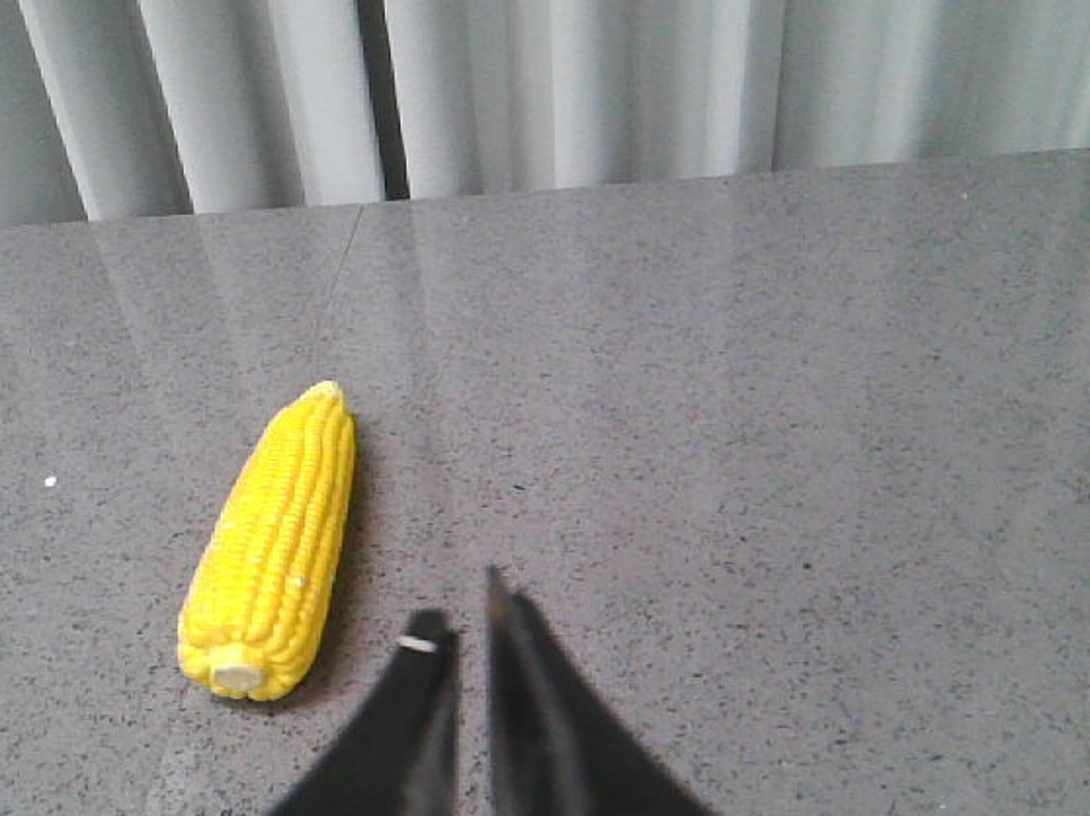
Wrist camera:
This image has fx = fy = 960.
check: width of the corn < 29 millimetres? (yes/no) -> no
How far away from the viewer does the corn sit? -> 351 millimetres
